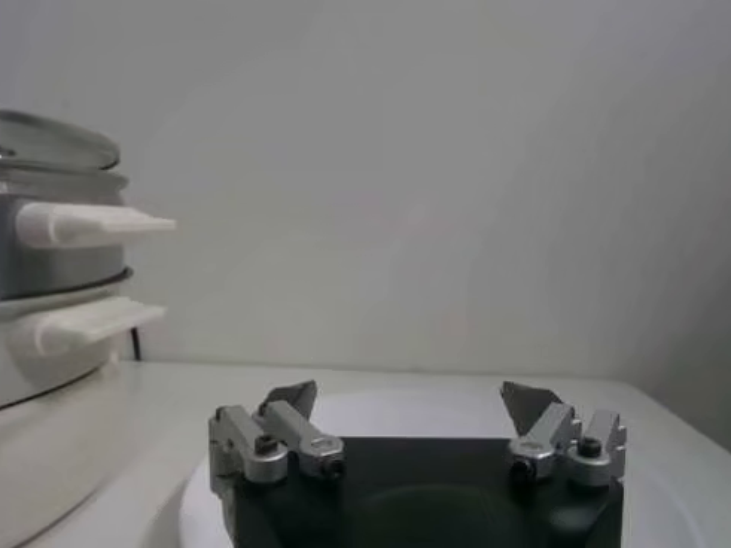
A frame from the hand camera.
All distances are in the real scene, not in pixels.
Q1. What's the spatial distance between point column 529, row 155 and point column 652, row 511?
A1. 420 millimetres

Q2. Can you tell me which is farther away, point column 718, row 425 or point column 652, row 511?
A2. point column 718, row 425

Q3. Checking: how far is point column 547, row 63 from my camera right now?
A3. 581 millimetres

Q4. depth of point column 594, row 186
A4. 601 millimetres

Q5. How far back from the lens is point column 529, row 155?
A5. 598 millimetres

Q6. So how far away from us is point column 224, row 279 in this picture?
A6. 633 millimetres

Q7. Guess how far point column 106, row 30 is from the lens.
A7. 603 millimetres

